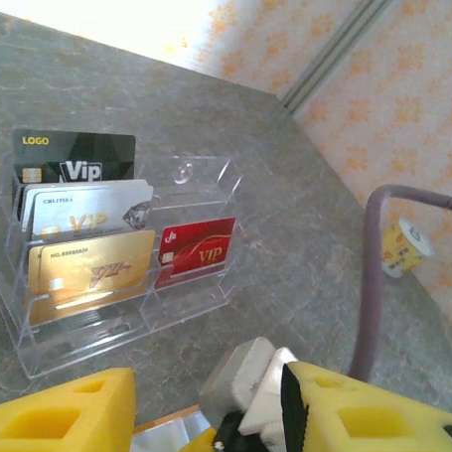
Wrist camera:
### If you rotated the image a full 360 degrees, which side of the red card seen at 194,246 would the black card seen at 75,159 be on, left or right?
left

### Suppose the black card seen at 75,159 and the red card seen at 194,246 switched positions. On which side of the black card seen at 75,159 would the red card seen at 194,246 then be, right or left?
left

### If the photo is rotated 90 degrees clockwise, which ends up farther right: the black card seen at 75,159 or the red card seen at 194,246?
the black card

